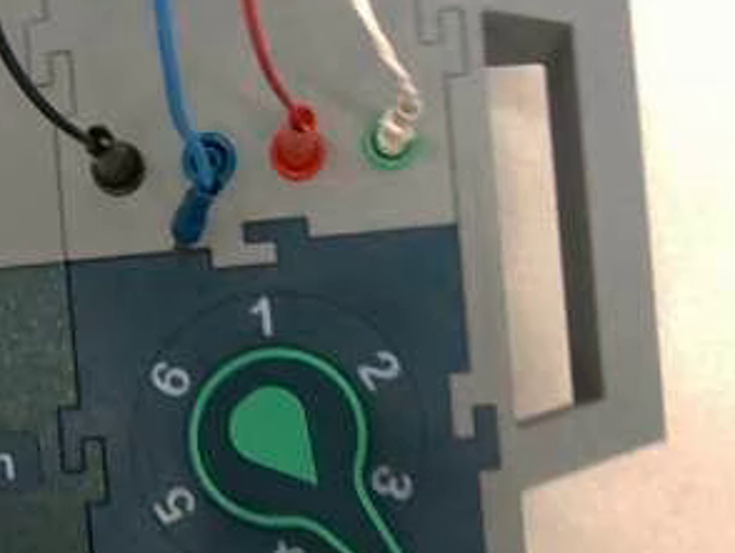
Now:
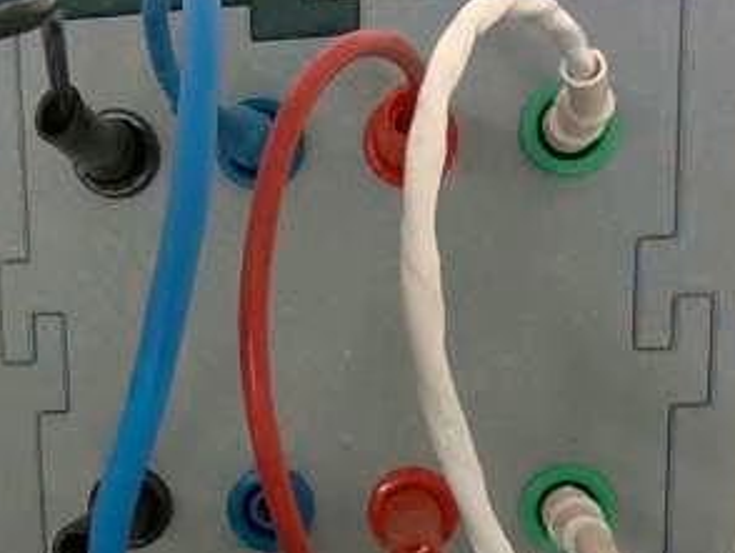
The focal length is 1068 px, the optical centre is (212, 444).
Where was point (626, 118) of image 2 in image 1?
out of view
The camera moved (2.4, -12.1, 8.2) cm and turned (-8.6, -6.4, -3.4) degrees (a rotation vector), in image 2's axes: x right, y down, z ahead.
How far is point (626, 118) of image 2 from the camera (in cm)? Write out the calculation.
Same point in image 1: out of view, so can't triangulate
Depth ≈ 15.5 cm
